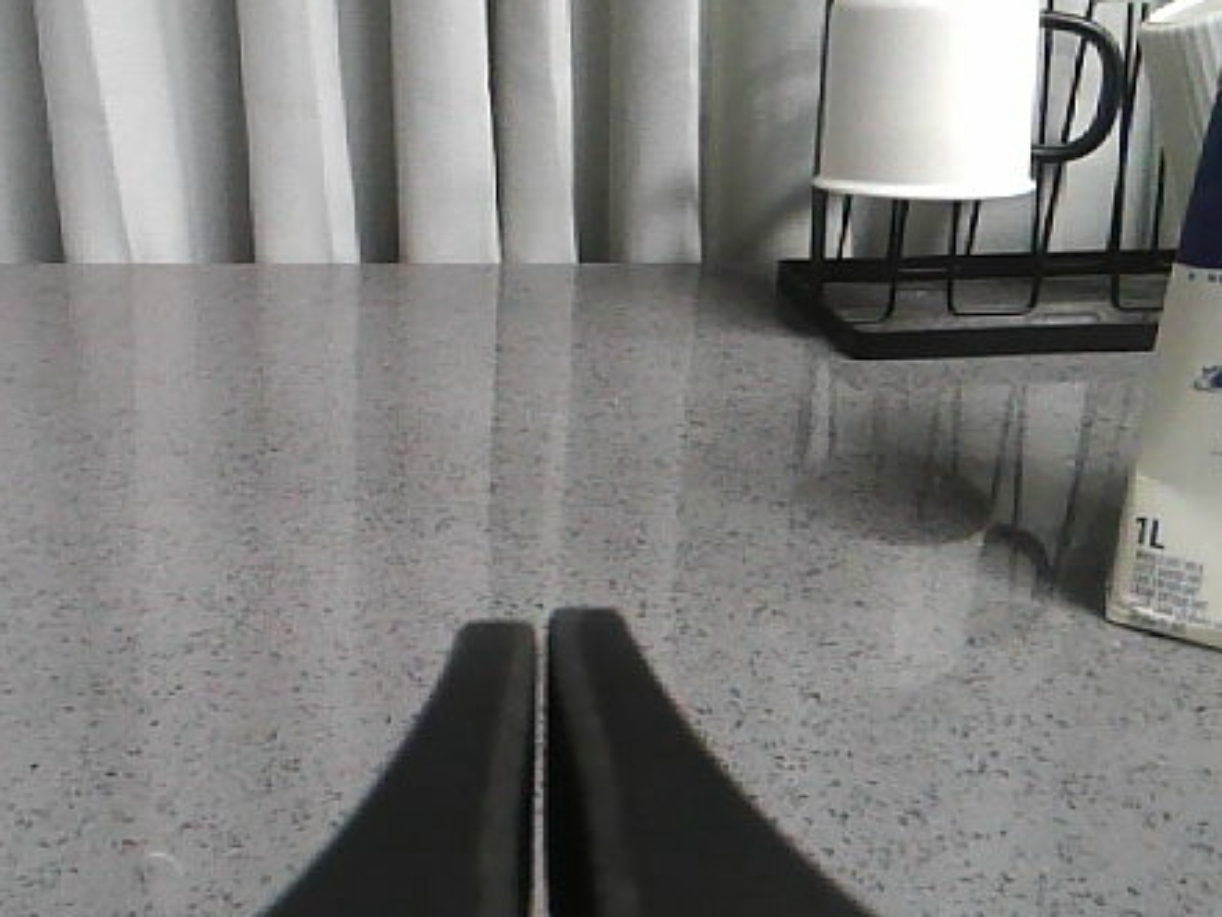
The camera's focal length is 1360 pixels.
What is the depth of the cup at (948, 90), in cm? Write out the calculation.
Real span ~ 13.4 cm
Edges: (824, 90), (1123, 90)
Apparent span = 1123 - 824 = 299 px
Depth = focal length * real span / apparent span = 1360 * 13.4 / 299 = 60.9 cm
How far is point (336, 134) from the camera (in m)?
0.77
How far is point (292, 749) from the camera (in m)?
0.33
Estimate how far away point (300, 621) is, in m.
0.39
